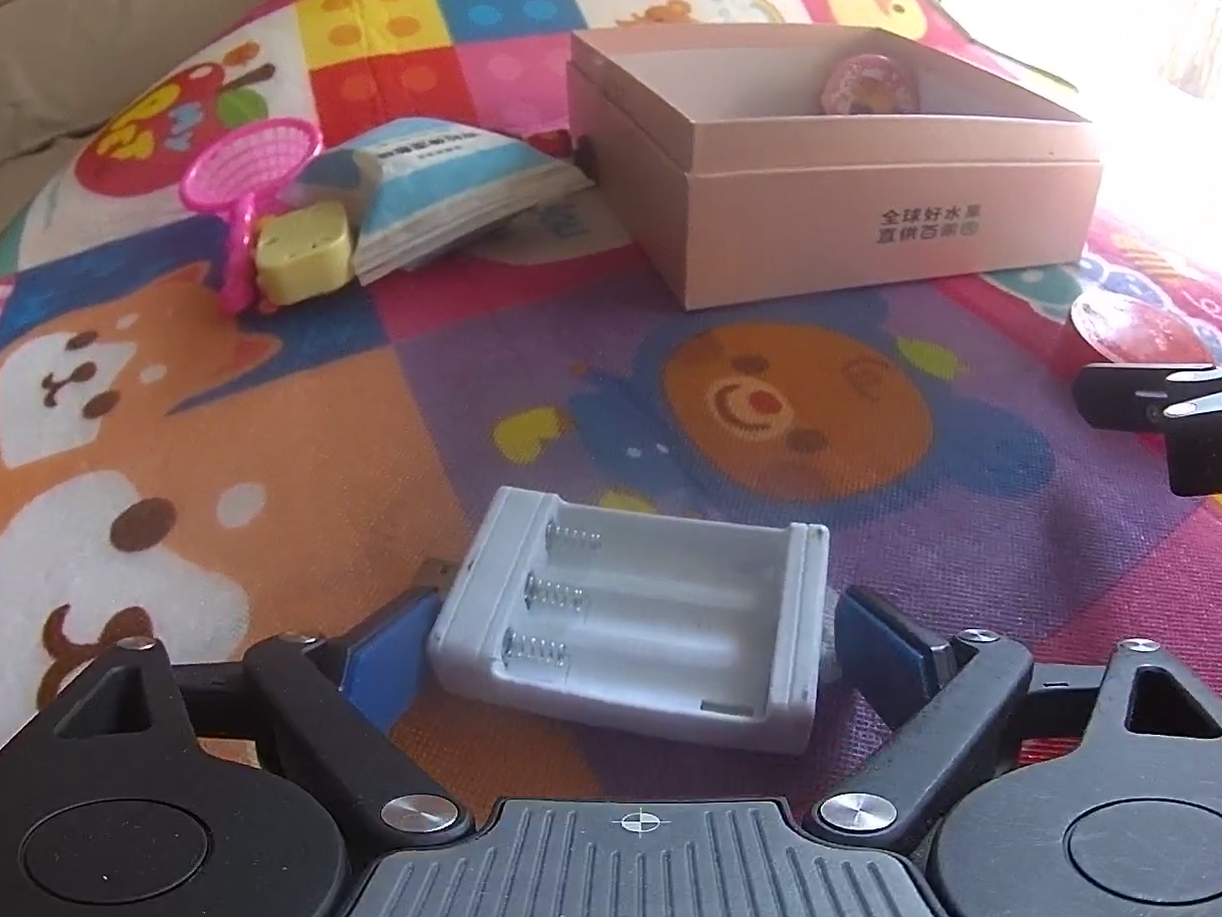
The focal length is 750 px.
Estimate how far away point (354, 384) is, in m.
0.227
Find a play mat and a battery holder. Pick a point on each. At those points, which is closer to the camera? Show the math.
Play mat: at (138, 457), depth ≈ 19.8 cm
Battery holder: at (636, 616), depth ≈ 13.7 cm
Comparison: 13.7 < 19.8
Closer to the camera: battery holder
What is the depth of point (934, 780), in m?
0.065
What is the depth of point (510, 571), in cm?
13.8
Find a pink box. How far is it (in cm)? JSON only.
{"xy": [835, 188], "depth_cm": 23.7}
